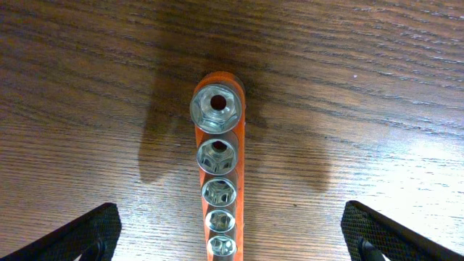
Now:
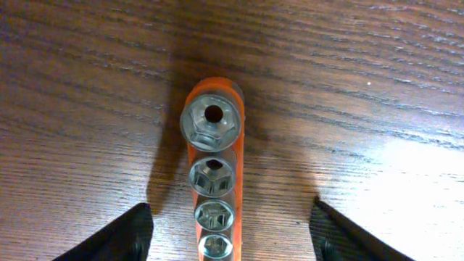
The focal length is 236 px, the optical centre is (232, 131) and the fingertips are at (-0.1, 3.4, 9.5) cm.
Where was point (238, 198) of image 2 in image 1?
[240, 178]
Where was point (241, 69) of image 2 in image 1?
[242, 65]
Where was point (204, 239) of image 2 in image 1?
[209, 214]
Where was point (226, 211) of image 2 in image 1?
[229, 189]
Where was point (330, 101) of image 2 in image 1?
[321, 92]
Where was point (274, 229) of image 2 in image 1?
[273, 211]
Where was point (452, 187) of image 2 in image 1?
[435, 171]
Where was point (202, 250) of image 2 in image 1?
[208, 224]
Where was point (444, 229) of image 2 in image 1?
[430, 211]
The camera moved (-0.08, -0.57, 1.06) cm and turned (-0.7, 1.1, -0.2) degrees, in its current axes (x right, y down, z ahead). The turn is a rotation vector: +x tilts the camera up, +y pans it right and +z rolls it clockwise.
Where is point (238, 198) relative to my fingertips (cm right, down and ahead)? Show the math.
Same point in image 1: (240, 178)
Lens distortion: small
Without the rotation = (240, 178) rotated by (0.7, -1.1, 0.2) degrees = (235, 175)
Shift in y = 175 - 198 = -23 px
Pixels from centre = 175 - 131 = 44 px
Depth = (focal length * move down - pixels from centre * move ahead) / shift = (236 * (-0.57) - 44 * 1.06) / (-23) = (-134.52 - 46.64) / (-23) = -181.16 / (-23) = 7.9 cm
Right of the camera = (x - centre x) * depth / focal length = (238 - 232) * 7.9 / 236 = 0.2 cm
Down from the camera = (y - centre y) * depth / focal length = (198 - 131) * 7.9 / 236 = 2.2 cm
Offset = (right, down, depth) - fingertips = (0.2, 2.2, 7.9) - (-0.1, 3.4, 9.5) = (0.3, -1.2, -1.6) cm
Between the fingers? maybe
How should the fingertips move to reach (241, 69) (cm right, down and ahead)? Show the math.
Same point in image 1: (242, 65)
Lens distortion: small
Without the rotation = (242, 65) rotated by (0.7, -1.1, 0.2) degrees = (238, 62)
Shift in y = 62 - 69 = -7 px, too small to triangulate
Depth ~ 7.6 cm
Right of the camera = (x - centre x) * depth / focal length = (241 - 232) * 7.6 / 236 = 0.3 cm
Down from the camera = (y - centre y) * depth / focal length = (69 - 131) * 7.6 / 236 = -2.0 cm
Offset = (right, down, depth) - fingertips = (0.3, -2.0, 7.6) - (-0.1, 3.4, 9.5) = (0.4, -5.4, -1.9) cm
Between the fingers? no
